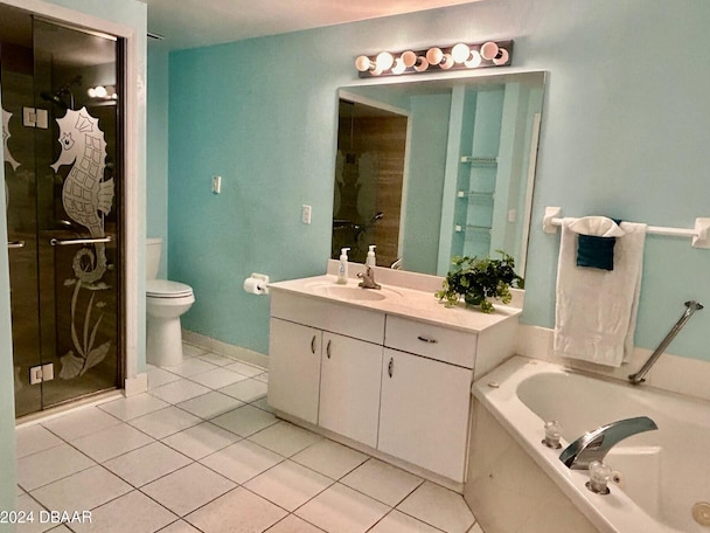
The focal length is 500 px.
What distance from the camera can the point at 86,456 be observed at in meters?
2.38

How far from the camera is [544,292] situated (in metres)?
2.42

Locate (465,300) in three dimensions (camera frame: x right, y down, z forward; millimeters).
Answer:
(549, 171, 2463)

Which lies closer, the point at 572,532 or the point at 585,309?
the point at 572,532

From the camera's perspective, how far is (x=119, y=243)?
291cm

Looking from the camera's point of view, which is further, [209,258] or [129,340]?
[209,258]

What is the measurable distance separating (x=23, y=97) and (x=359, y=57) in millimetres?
1748

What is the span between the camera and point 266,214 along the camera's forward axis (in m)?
3.45

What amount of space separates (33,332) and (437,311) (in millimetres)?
2114

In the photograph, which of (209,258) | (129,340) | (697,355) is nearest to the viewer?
(697,355)

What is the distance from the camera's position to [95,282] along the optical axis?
2.86m

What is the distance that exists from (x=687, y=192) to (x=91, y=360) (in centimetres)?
316

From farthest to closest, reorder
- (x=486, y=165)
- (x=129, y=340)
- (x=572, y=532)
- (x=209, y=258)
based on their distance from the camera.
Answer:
(x=209, y=258), (x=129, y=340), (x=486, y=165), (x=572, y=532)

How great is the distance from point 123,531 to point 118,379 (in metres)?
1.33

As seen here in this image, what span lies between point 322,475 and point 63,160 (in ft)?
6.86

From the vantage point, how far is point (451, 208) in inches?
105

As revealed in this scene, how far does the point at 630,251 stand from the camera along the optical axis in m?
2.14

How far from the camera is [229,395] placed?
314 cm

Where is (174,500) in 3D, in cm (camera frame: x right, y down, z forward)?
(-75, 97, 207)

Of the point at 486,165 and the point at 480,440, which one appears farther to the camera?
the point at 486,165

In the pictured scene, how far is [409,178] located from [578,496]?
1855mm

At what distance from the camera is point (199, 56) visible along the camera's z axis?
12.1 ft

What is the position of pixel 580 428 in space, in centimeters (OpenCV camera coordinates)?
(101, 72, 222)
